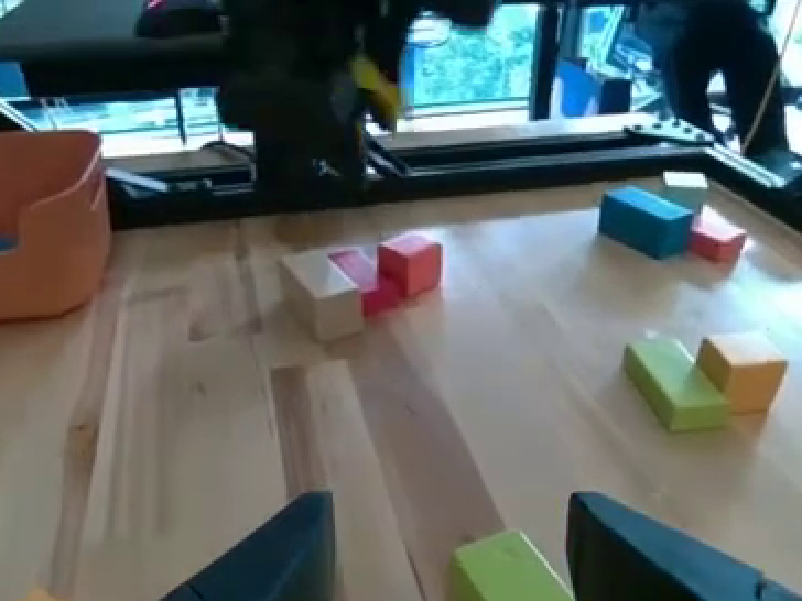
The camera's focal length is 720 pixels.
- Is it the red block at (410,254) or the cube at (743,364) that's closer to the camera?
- The cube.
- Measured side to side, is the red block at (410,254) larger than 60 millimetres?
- No.
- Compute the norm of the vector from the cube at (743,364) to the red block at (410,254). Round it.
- Approx. 8 inches.
